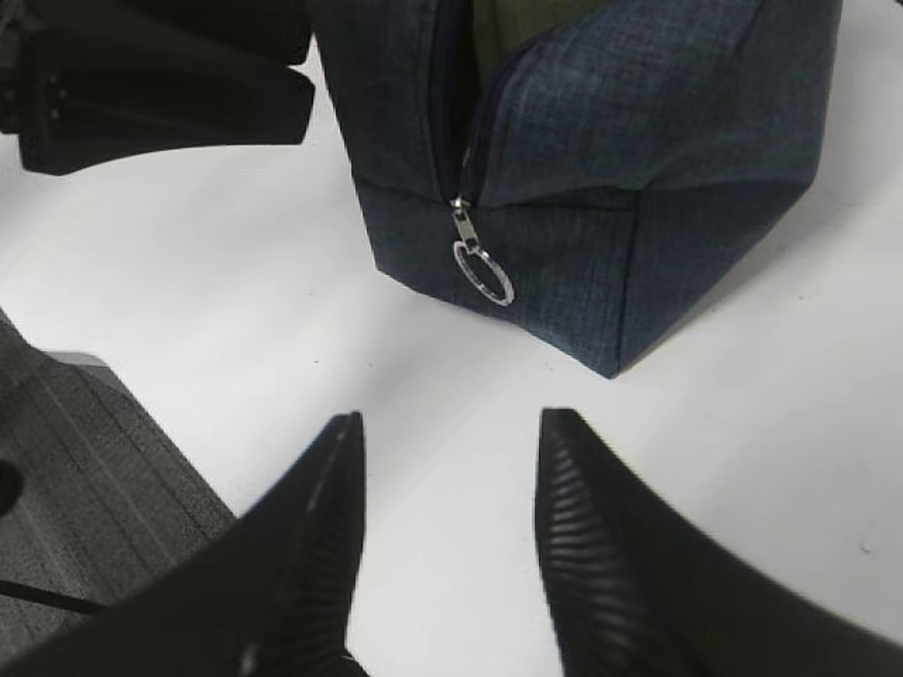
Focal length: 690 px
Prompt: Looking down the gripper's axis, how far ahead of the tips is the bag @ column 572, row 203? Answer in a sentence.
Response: Ignoring sideways offset, the bag @ column 572, row 203 is ahead of the fingertips along the approach axis by 11.2 centimeters.

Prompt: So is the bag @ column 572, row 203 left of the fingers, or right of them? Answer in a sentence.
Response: To reach the bag @ column 572, row 203, the hand has to go right.

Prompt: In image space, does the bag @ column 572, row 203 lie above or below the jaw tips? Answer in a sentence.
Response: The bag @ column 572, row 203 appears above the jaw tips in the photo.

